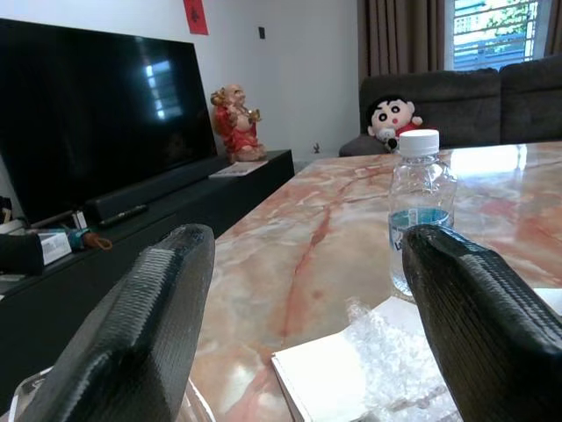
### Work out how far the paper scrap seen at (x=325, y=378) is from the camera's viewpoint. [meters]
~0.211 meters

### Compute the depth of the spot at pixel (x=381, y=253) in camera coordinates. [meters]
~0.383 meters

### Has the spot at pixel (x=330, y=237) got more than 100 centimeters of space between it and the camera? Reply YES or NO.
NO

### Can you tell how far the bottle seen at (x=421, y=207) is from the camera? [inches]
~10.7 inches

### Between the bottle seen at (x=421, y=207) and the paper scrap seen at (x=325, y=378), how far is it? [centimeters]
~14.4 centimeters

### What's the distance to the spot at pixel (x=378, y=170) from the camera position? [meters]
~0.730 meters

